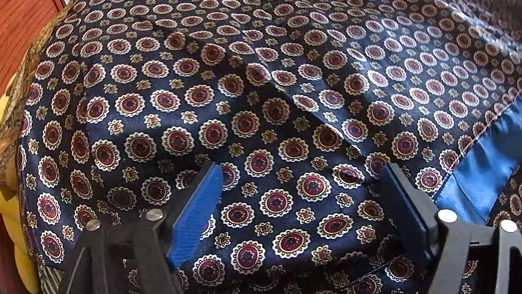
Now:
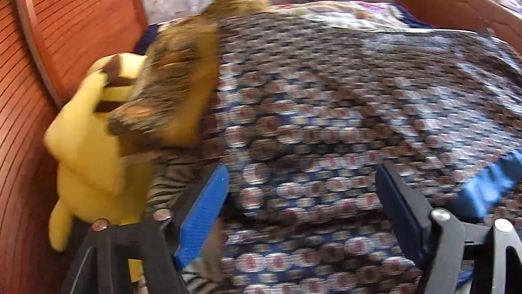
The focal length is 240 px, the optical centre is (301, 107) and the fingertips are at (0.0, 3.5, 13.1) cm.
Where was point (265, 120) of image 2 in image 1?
[76, 138]
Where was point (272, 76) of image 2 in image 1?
[91, 61]
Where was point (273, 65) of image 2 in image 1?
[100, 42]
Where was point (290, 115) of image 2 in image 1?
[106, 119]
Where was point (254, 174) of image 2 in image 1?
[77, 223]
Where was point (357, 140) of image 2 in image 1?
[226, 139]
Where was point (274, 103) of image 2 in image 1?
[88, 105]
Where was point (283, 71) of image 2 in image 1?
[111, 46]
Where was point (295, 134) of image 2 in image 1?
[115, 152]
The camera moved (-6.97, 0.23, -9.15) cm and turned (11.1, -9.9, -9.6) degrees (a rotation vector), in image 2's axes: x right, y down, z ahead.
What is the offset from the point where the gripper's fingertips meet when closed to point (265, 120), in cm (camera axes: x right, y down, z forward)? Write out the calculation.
Match in image 1: (76, 138)
Lens distortion: too large to triangulate
Depth ≈ 19.4 cm
Right of the camera = (x - centre x) × depth / focal length = (265 - 301) × 19.4 / 240 = -2.9 cm
Down from the camera = (y - centre y) × depth / focal length = (120 - 107) × 19.4 / 240 = 1.1 cm
From the fingertips = (right, down, depth) - fingertips = (-2.9, 1.1, 19.4) - (0.0, 3.5, 13.1) = (-2.9, -2.4, 6.3) cm
Would the fingertips close on that exact spot? no
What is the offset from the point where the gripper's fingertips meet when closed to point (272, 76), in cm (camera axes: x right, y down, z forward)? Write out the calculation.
Match in image 1: (91, 61)
Lens distortion: too large to triangulate
Depth ≈ 22.4 cm
Right of the camera = (x - centre x) × depth / focal length = (272 - 301) × 22.4 / 240 = -2.7 cm
Down from the camera = (y - centre y) × depth / focal length = (76 - 107) × 22.4 / 240 = -2.9 cm
From the fingertips = (right, down, depth) - fingertips = (-2.7, -2.9, 22.4) - (0.0, 3.5, 13.1) = (-2.7, -6.4, 9.3) cm
Would the fingertips close on that exact spot? no
